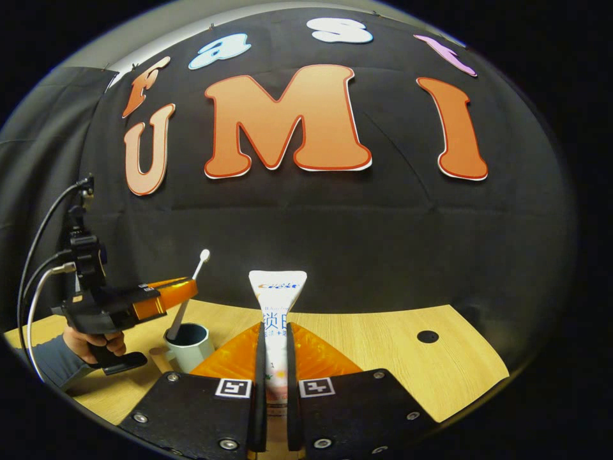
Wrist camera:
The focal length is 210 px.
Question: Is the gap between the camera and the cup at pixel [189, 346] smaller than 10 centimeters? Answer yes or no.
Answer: no

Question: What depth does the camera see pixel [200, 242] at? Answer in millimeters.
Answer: approximately 463 millimeters

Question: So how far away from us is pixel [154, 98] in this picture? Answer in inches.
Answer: approximately 15.9 inches

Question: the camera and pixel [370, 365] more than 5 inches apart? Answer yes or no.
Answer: yes

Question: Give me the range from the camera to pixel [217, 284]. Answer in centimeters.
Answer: approximately 48.3 centimeters

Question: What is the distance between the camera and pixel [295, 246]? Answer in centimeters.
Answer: approximately 42.6 centimeters

